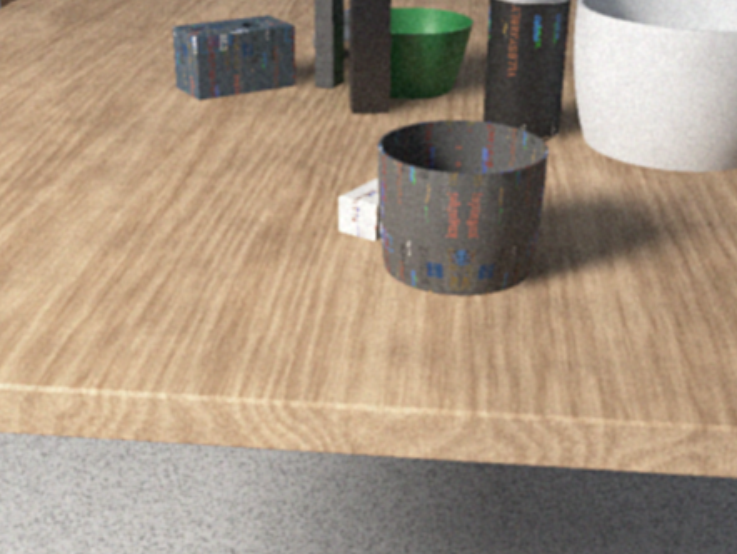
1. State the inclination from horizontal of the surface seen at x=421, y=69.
74 deg
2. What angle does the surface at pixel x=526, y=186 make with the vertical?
1 deg
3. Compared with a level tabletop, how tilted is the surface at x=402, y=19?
78 deg
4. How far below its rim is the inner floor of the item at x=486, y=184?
76mm
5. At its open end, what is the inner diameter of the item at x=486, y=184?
100mm
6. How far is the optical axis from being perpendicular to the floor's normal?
25 deg
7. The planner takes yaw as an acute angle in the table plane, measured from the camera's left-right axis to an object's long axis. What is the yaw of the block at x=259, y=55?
32 deg
